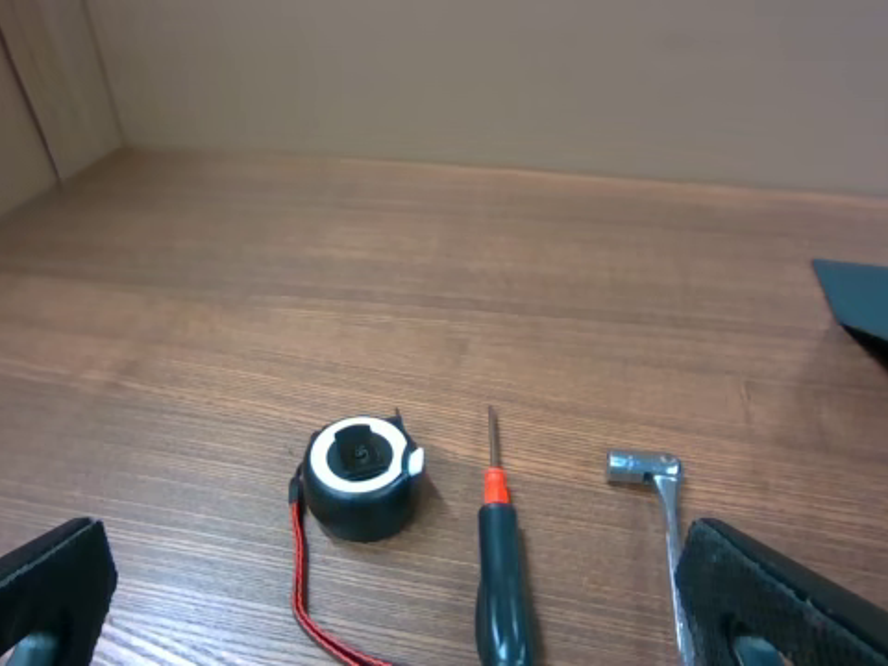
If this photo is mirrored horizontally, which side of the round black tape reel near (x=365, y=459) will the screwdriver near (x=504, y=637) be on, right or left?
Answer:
left
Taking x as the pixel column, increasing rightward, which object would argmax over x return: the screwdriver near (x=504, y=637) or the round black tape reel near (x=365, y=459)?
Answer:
the screwdriver
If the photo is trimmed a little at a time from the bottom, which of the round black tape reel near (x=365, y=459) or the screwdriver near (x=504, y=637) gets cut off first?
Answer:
the screwdriver
